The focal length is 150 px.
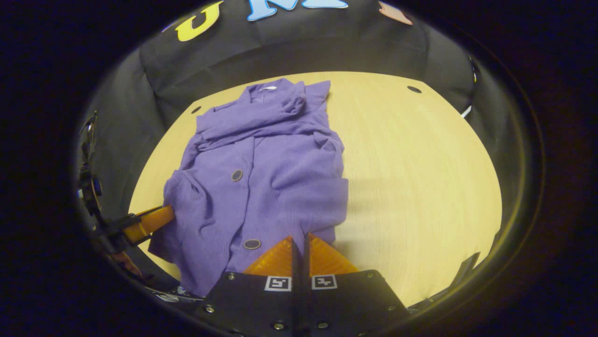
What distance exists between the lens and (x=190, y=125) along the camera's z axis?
38.8cm

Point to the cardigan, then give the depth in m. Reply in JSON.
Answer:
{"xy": [261, 178], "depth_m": 0.211}

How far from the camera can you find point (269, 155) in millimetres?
235

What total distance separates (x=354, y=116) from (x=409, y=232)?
0.841 ft

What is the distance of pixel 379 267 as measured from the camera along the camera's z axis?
0.125m

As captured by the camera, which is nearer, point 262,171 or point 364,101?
point 262,171

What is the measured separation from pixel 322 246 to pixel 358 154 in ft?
0.536

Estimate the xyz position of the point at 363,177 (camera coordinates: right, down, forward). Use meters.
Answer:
(0.089, 0.008, 0.196)

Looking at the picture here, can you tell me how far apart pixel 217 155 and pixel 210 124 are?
8.1cm

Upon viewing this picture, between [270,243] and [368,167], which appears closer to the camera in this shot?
[270,243]

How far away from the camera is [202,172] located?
240mm

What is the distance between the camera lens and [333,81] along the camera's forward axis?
389mm

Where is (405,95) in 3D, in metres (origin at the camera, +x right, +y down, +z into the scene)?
(0.313, -0.258, 0.304)

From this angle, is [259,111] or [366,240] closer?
[366,240]

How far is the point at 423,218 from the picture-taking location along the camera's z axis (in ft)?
0.468

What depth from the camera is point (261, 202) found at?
18.6cm

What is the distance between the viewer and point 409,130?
0.751 ft

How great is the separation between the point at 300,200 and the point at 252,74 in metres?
0.610
